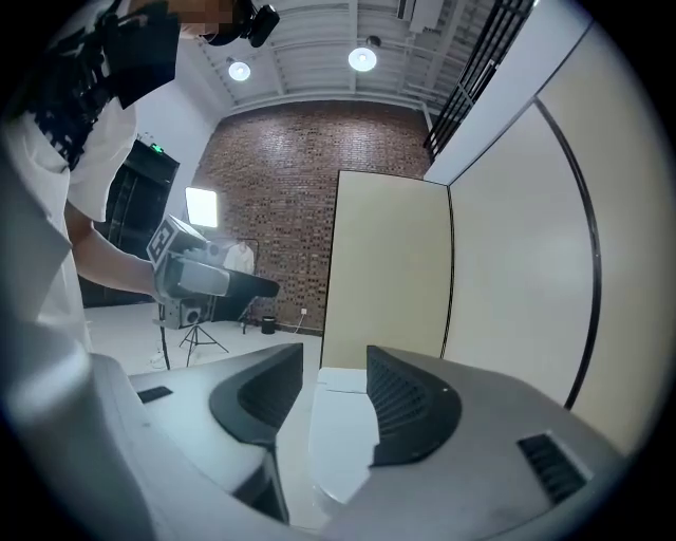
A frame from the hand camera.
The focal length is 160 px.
(1) How far away from the viewer does the surface at 313,313 sit (meters)?
Solution: Approximately 2.50m
(2) Using depth, how far is the surface at 315,236 from the surface at 299,197 (meters)?
Solution: Approximately 0.80m
(3) How do the surface at 411,248 and the surface at 299,197 compare, which is closer to the camera?
Solution: The surface at 411,248
(4) What depth does the camera see the surface at 336,123 at (meters)?
Solution: Approximately 2.74m
(5) From the camera, how far is the surface at 260,136 (meters)?
Solution: Approximately 2.86m
